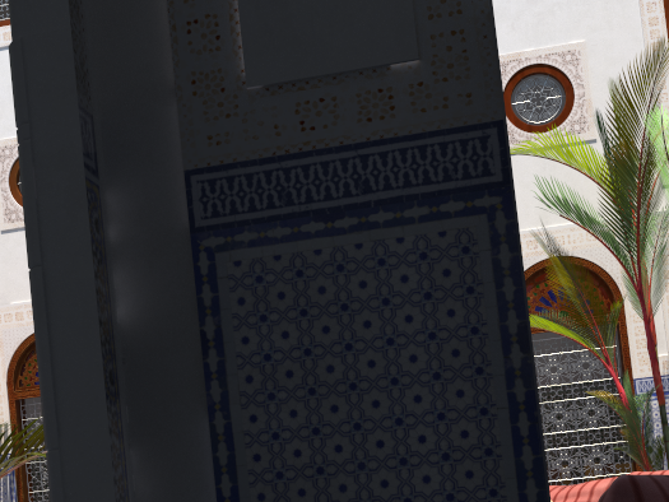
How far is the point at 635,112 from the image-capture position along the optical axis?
555 cm

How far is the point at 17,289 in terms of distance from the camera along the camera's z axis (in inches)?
264

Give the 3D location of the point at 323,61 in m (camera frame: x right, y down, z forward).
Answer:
(-0.02, -0.27, 1.70)

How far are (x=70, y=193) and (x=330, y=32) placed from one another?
0.49 m

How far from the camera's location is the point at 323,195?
1665 millimetres

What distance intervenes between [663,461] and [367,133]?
15.5ft

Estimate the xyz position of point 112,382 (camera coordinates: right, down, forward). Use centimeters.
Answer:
(-33, 19, 163)

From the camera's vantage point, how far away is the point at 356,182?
1.66 m

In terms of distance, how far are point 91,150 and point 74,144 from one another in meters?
0.28

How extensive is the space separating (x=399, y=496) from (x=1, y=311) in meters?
5.53

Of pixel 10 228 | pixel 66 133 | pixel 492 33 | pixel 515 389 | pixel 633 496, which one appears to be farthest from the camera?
pixel 10 228

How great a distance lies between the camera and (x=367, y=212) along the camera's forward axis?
1648mm

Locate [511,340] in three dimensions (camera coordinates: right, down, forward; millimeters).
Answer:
(250, 126, 1577)

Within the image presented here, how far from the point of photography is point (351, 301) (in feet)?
5.34

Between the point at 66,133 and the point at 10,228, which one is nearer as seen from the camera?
the point at 66,133

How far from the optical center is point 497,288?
5.23 ft

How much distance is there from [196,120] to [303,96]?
0.16 m

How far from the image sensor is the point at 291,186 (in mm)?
1676

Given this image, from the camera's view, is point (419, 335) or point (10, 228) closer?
point (419, 335)

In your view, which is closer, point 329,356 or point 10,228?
point 329,356

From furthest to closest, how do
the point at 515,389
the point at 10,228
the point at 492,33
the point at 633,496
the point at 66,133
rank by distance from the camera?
the point at 10,228
the point at 633,496
the point at 492,33
the point at 515,389
the point at 66,133

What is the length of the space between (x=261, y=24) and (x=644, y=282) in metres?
3.90

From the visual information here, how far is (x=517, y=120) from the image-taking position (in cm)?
642
